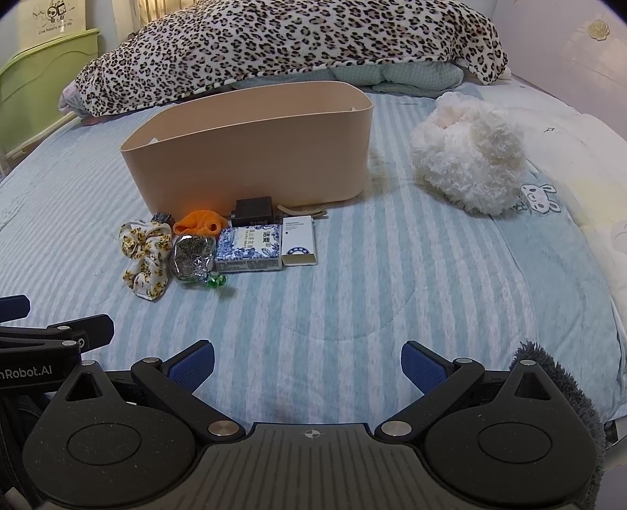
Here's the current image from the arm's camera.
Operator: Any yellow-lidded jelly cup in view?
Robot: No
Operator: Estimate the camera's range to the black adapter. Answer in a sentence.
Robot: The distance between the camera and the black adapter comes out to 0.296 m.
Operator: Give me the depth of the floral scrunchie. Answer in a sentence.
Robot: In camera coordinates, the floral scrunchie has a depth of 0.259 m.
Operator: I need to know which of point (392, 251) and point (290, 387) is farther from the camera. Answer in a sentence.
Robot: Between point (290, 387) and point (392, 251), the one that lies farther from the camera is point (392, 251).
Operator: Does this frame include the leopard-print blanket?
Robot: Yes
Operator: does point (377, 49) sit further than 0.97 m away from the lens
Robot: No
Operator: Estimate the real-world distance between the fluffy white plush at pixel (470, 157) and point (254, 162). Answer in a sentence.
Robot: Between the fluffy white plush at pixel (470, 157) and point (254, 162), the distance is 0.249 m.
